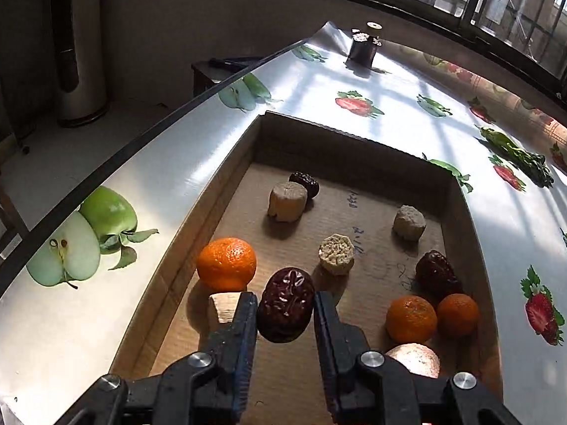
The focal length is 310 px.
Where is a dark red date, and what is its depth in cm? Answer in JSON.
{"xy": [286, 302], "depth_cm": 11.5}
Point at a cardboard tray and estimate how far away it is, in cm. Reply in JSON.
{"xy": [208, 204], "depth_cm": 19.9}
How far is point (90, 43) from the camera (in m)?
1.24
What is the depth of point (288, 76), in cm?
43.2
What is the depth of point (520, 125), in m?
0.55
